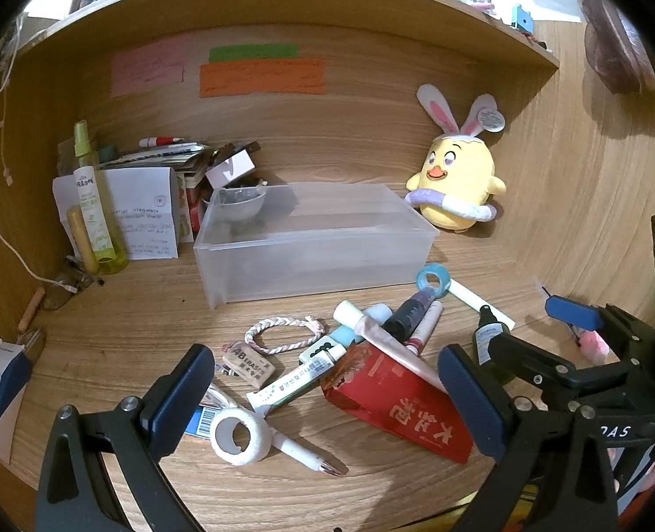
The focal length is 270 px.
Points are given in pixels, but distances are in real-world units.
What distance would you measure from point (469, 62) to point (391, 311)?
0.531 m

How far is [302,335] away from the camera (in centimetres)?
25.1

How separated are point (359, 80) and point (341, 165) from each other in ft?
0.549

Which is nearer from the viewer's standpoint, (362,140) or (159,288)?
(159,288)

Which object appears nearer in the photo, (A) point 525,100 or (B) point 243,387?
(B) point 243,387

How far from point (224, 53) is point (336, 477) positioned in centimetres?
54.9

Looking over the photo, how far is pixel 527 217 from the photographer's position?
1.186 ft

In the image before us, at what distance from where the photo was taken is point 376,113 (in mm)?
431

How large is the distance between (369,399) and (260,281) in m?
0.157

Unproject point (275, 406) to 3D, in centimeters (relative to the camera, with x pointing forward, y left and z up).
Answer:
(18.1, 3.9, -10.6)

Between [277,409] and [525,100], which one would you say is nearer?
[277,409]

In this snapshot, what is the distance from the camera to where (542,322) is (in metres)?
0.271

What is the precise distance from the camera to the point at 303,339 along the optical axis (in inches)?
9.68

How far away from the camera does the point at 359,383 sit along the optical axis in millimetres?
182

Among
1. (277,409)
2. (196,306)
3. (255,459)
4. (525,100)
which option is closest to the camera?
(255,459)

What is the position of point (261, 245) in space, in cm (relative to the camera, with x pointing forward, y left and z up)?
(24.0, 6.0, 1.9)

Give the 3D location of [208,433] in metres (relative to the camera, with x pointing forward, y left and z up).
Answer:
(0.152, 0.085, -0.120)

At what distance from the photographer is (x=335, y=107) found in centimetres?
41.2

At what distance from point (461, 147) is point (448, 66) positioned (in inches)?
7.74

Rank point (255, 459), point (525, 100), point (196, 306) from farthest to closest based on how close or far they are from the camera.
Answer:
point (525, 100)
point (196, 306)
point (255, 459)

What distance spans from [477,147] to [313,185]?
0.288m

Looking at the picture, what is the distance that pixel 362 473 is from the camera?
5.68 inches

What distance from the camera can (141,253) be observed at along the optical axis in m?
0.330
